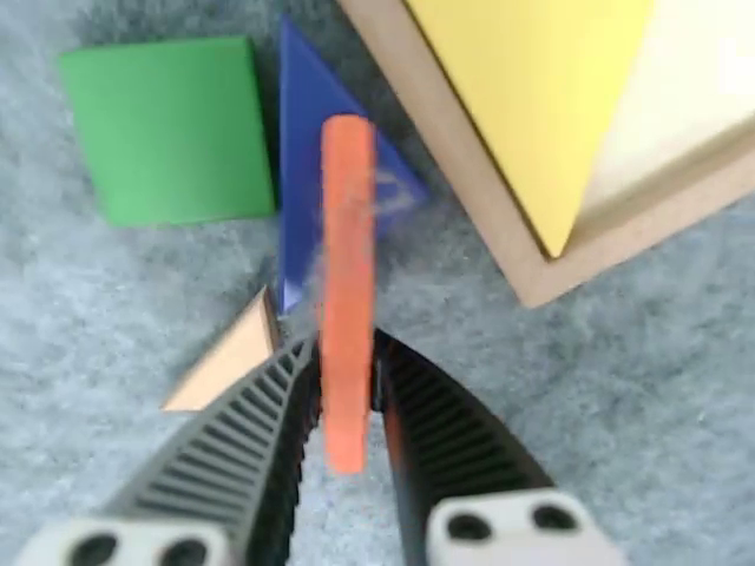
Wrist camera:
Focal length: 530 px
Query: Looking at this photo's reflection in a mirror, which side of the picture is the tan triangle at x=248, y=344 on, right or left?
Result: right
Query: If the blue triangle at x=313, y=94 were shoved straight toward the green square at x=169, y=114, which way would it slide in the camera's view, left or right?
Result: left
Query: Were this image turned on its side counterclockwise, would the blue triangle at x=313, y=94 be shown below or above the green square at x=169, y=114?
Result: above
